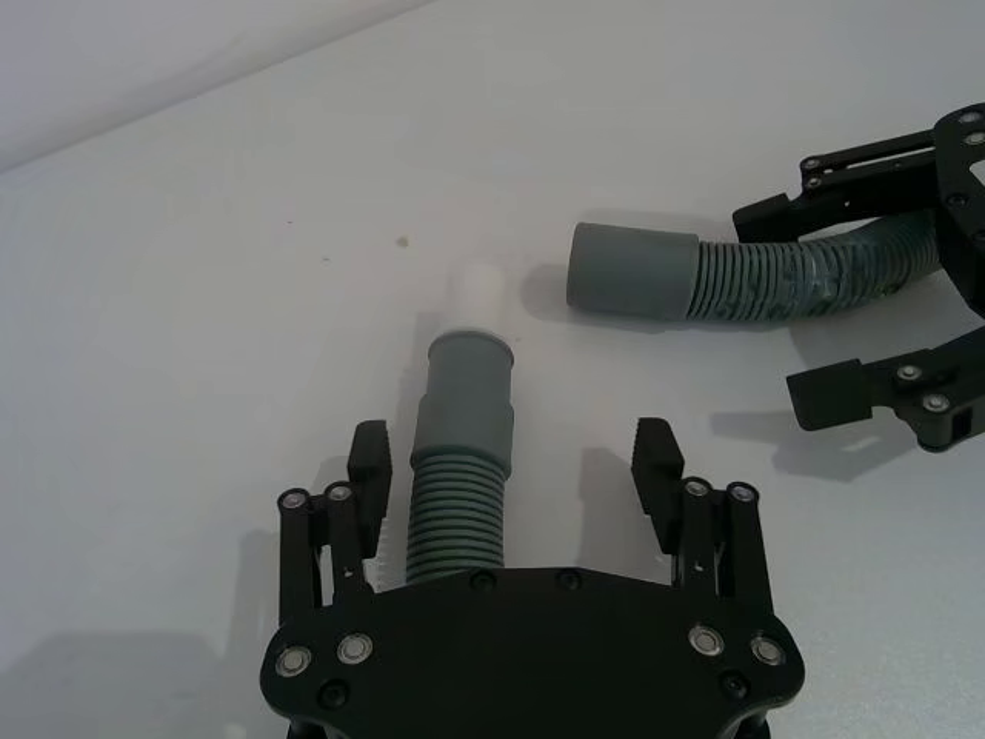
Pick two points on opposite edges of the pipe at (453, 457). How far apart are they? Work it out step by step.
Actual span ≈ 2.4 cm
Endpoints: (411, 454), (509, 461)
Span in pixels = √((509 − 411)² + (461 − 454)²) = 98 px
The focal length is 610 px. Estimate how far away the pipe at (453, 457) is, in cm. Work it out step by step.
Distance = focal length × actual span / span in pixels = 610 × 2.4 / 98 = 14.9 cm
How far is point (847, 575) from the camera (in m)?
0.153
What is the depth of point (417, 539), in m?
0.141
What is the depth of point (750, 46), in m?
0.320
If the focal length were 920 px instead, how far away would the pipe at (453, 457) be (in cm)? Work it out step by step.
Distance = focal length × actual span / span in pixels = 920 × 2.4 / 98 = 22.5 cm
